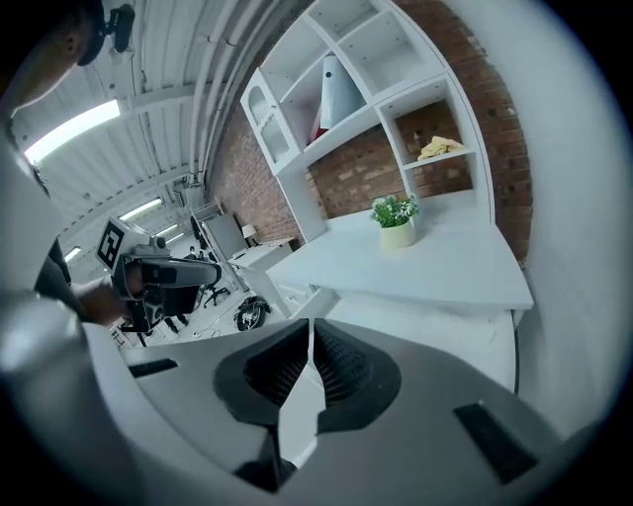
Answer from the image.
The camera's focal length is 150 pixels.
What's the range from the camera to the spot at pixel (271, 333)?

roughly 83 millimeters

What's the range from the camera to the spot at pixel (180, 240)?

roughly 3977 millimeters

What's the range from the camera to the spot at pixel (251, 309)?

roughly 1771 millimeters

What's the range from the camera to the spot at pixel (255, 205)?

roughly 1945 millimeters

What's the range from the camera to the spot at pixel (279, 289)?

roughly 841 millimeters

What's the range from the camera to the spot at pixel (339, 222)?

roughly 1058 millimeters

